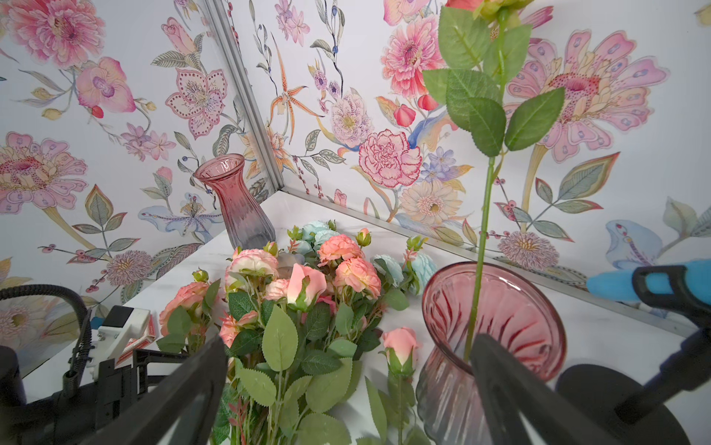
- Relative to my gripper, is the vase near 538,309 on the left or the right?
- My answer: right.
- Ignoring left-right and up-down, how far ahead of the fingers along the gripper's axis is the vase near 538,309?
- The vase near 538,309: 0.082 metres.
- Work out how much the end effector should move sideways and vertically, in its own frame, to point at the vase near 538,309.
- Move the gripper 0.150 metres to the right and 0.063 metres down.
